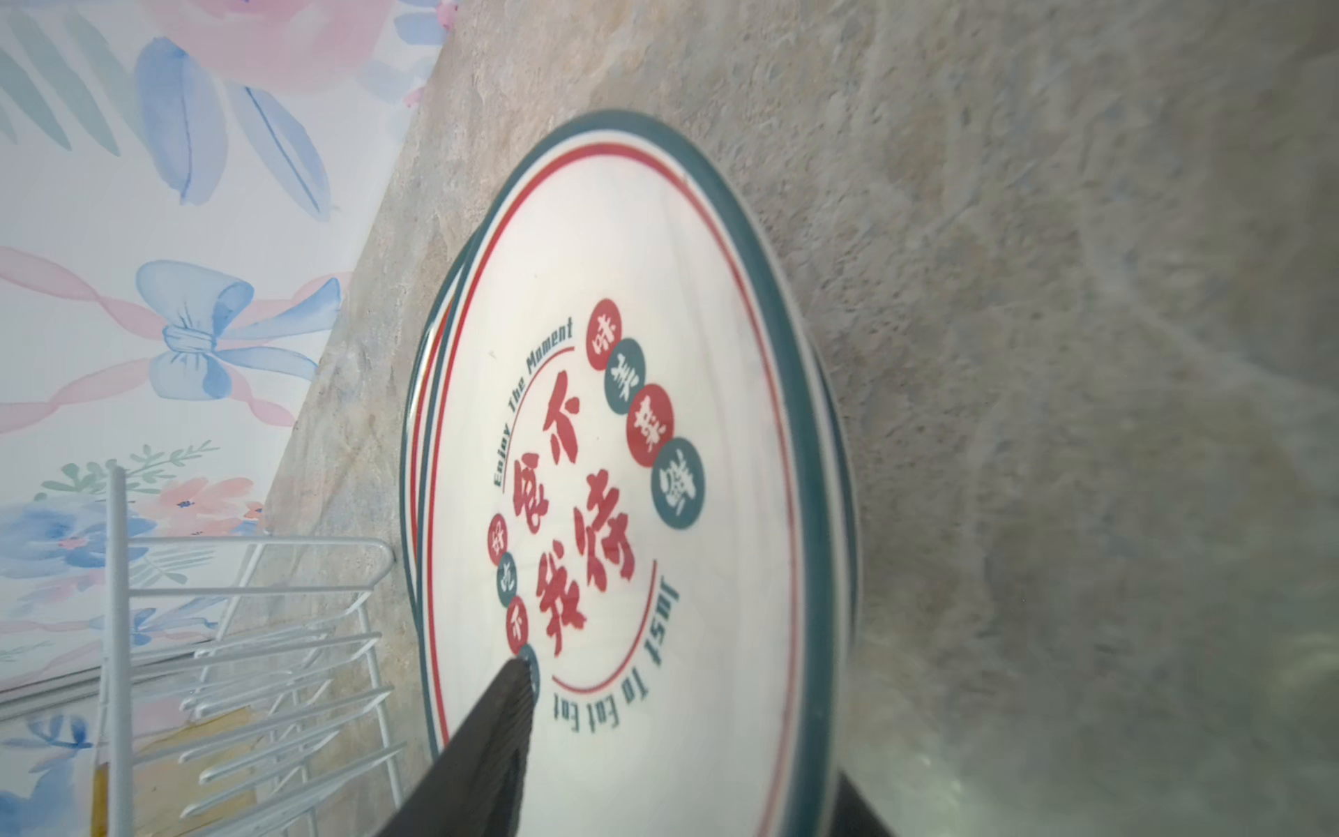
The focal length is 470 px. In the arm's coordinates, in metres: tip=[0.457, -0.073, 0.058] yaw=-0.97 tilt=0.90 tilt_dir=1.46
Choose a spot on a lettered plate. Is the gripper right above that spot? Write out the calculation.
Lettered plate: pixel (634, 545)
Going straight down, the gripper lands at: (689, 654)
Gap right in the image ~ -0.020 m
Gap up in the image ~ 0.021 m
Image right, in the arm's axes = (cos(yaw), sin(yaw)) = (cos(-0.97), sin(-0.97)) = (0.565, -0.825)
Image up, in the arm's axes = (-sin(yaw), cos(yaw)) = (0.825, 0.565)
Move = gap right * image right + gap up * image up = -0.020 * (0.565, -0.825) + 0.021 * (0.825, 0.565) = (0.006, 0.028) m
New position = tip + move = (0.457, -0.073) + (0.006, 0.028) = (0.463, -0.045) m
Length of the move = sqrt(0.006**2 + 0.028**2) = 0.029 m
Lined up (within 0.02 m)? 0.029 >= 0.02, so no
